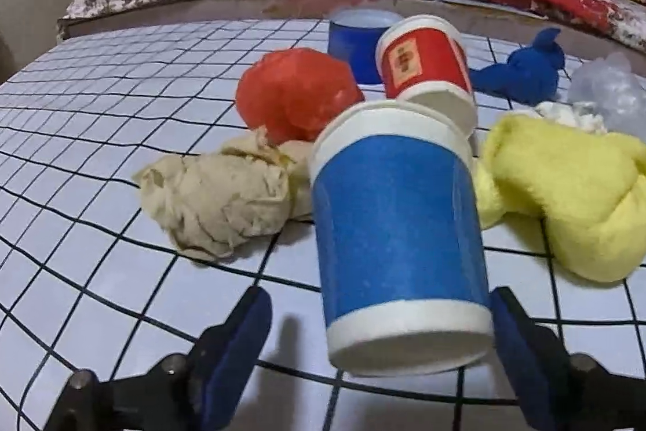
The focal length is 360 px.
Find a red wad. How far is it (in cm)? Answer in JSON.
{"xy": [294, 93], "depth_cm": 15.6}
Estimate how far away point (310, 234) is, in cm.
17.1
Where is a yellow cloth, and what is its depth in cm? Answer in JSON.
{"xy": [578, 196], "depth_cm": 12.8}
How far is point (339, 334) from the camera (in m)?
0.094
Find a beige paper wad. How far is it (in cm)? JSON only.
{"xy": [218, 196], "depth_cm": 14.2}
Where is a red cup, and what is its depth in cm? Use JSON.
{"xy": [423, 66], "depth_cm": 19.9}
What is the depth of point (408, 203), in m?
0.104
